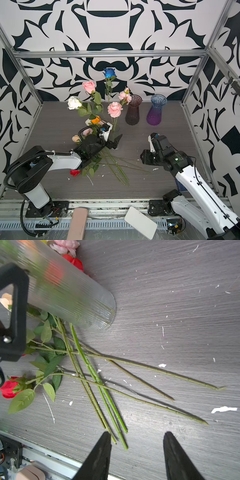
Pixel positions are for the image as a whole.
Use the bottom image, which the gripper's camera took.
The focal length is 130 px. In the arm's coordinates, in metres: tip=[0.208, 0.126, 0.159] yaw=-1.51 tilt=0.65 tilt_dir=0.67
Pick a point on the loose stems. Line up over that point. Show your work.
Loose stems: at (102, 385)
Spot straight below the gripper: (172, 396)
Offset right in the picture ~ -0.132 m
Offset up in the picture ~ 0.014 m
Picture right, in the arm's axes = (cos(yaw), sin(yaw)) = (cos(-1.51), sin(-1.51)) = (0.061, -0.998)
Picture up, in the arm's axes = (-sin(yaw), cos(yaw)) = (0.998, 0.061)
Move = offset right * picture right + offset up * picture up = -0.132 * (0.061, -0.998) + 0.014 * (0.998, 0.061) = (0.006, 0.133) m
Target = tip + move = (0.208, 0.126) + (0.006, 0.133) = (0.214, 0.259) m
Length of the move = sqrt(0.006**2 + 0.133**2) = 0.133 m
Already lined up (within 0.02 m)? 0.133 >= 0.02, so no
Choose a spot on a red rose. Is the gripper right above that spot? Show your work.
Red rose: at (9, 388)
Spot straight below the gripper: (172, 396)
Offset right in the picture ~ -0.378 m
Offset up in the picture ~ 0.003 m
Picture right, in the arm's axes = (cos(yaw), sin(yaw)) = (cos(-1.51), sin(-1.51)) = (0.061, -0.998)
Picture up, in the arm's axes = (-sin(yaw), cos(yaw)) = (0.998, 0.061)
Move = offset right * picture right + offset up * picture up = -0.378 * (0.061, -0.998) + 0.003 * (0.998, 0.061) = (-0.020, 0.377) m
Target = tip + move = (0.208, 0.126) + (-0.020, 0.377) = (0.188, 0.503) m
Length of the move = sqrt((-0.020)**2 + 0.377**2) = 0.378 m
Lined up (within 0.02 m)? 0.378 >= 0.02, so no
